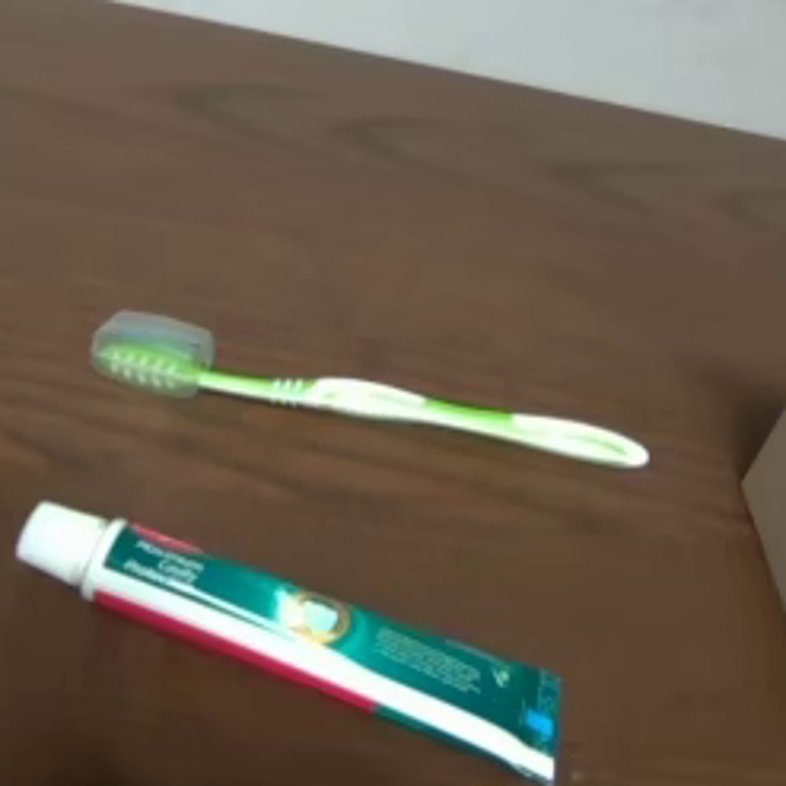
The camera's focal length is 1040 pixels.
Query: The small white-capped toothpaste tube near (478,701): which way does the green-and-white plastic toothbrush near (154,351) have to move to get there, right or left?
Result: Right
Query: To reach the green-and-white plastic toothbrush near (154,351), which vertical direction in the picture must the small white-capped toothpaste tube near (478,701) travel?
Result: Up
Query: Would you say the small white-capped toothpaste tube near (478,701) is narrower than 0.05 metres?
Result: Yes
